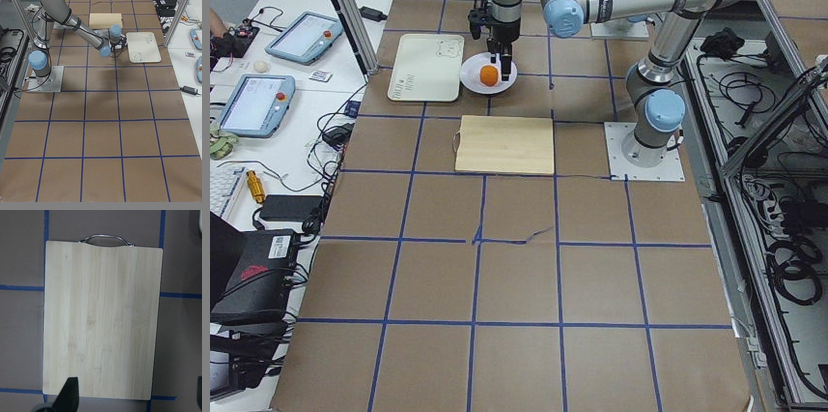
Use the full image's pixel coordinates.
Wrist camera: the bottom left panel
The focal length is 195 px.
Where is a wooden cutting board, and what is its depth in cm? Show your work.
Pixel: (103, 319)
Endpoints: (44, 316), (157, 319)
Apparent size = sqrt((157 - 44)^2 + (319 - 316)^2) = 113 px
True size ≈ 24.4 cm
Distance from the camera = focal length * true size / apparent size = 195 * 24.4 / 113 = 42.1 cm
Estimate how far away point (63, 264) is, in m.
0.407
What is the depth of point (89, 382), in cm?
43.5
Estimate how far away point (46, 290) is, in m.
0.413
